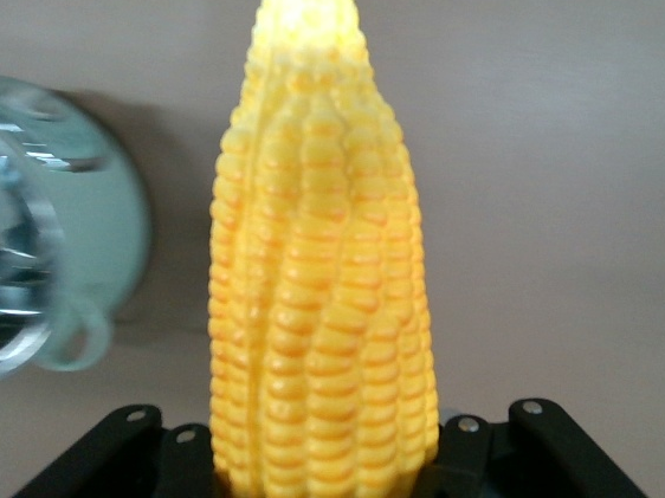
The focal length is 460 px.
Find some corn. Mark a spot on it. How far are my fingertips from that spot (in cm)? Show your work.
Where the fingertips would meet: at (350, 382), depth ≈ 16.4 cm
Corn: at (320, 285), depth ≈ 8.2 cm
Forward = object depth − fingertip depth = 8.2 − 16.4 = -8.2 cm
Right of the fingertips ≈ 0.0 cm
Down from the fingertips ≈ -4.7 cm
Total distance = √(forward² + right² + down²) = √((-8.2)² + 0.0² + (-4.7)²) = 9.5 cm
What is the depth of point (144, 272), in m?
0.468
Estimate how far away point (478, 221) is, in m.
0.437
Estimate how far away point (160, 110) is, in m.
0.431
